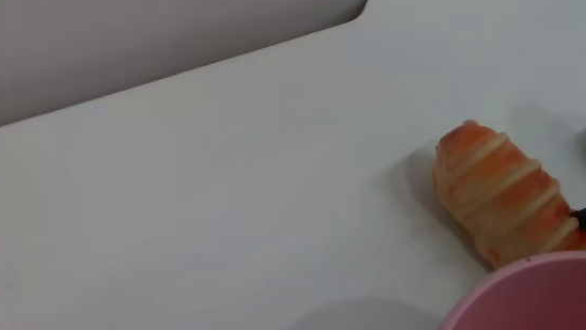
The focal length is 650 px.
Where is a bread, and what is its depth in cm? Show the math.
Pixel: (501, 194)
Opposite edges: (463, 231), (544, 170)
Size in the image = √((544 − 463)² + (231 − 170)²) = 101 px
Physical size ≈ 5.1 cm
Distance from the camera = focal length × physical size / size in the image = 650 × 5.1 / 101 = 32.8 cm
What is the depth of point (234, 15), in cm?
42.7
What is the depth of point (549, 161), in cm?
41.5
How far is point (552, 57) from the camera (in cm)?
50.0
